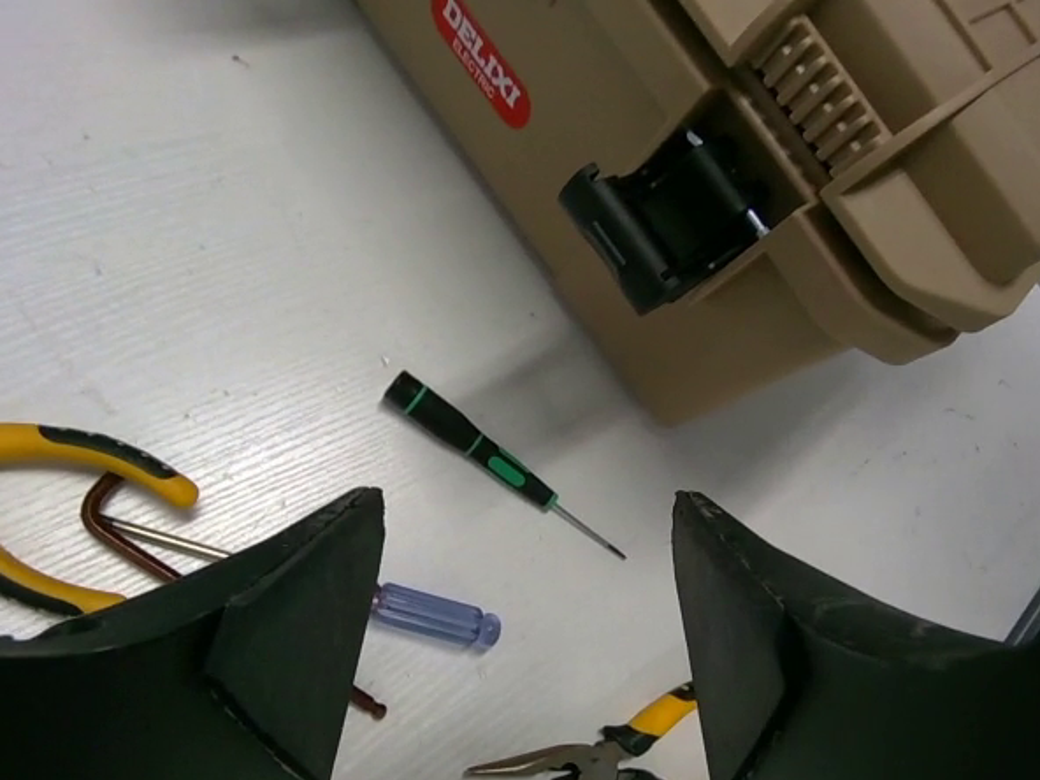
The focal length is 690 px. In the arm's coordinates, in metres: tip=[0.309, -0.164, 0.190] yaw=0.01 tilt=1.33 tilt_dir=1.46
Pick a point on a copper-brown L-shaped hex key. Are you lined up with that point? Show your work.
Copper-brown L-shaped hex key: at (102, 531)
Where the gripper would land, going straight down: (361, 614)
Gap right in the image ≈ -0.101 m
Gap up in the image ≈ 0.022 m
Image right, in the arm's axes = (cos(yaw), sin(yaw)) = (cos(0.01), sin(0.01)) = (1.000, 0.010)
Image up, in the arm's axes = (-sin(yaw), cos(yaw)) = (-0.010, 1.000)
Move = gap right × image right + gap up × image up = -0.101 × (1.000, 0.010) + 0.022 × (-0.010, 1.000) = (-0.101, 0.021) m
Target = tip + move = (0.309, -0.164) + (-0.101, 0.021) = (0.208, -0.143) m
Length of the move = √((-0.101)² + 0.021²) = 0.103 m
Lined up (within 0.02 m)? 0.103 ≥ 0.02, so no
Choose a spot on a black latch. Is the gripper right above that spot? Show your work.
Black latch: at (673, 220)
Where the gripper would land, going straight down: (361, 614)
Gap right in the image ≈ 0.074 m
Gap up in the image ≈ 0.132 m
Image right, in the arm's axes = (cos(yaw), sin(yaw)) = (cos(0.01), sin(0.01)) = (1.000, 0.010)
Image up, in the arm's axes = (-sin(yaw), cos(yaw)) = (-0.010, 1.000)
Move = gap right × image right + gap up × image up = 0.074 × (1.000, 0.010) + 0.132 × (-0.010, 1.000) = (0.073, 0.133) m
Target = tip + move = (0.309, -0.164) + (0.073, 0.133) = (0.382, -0.031) m
Length of the move = √(0.073² + 0.133²) = 0.152 m
Lined up (within 0.02 m)? 0.152 ≥ 0.02, so no
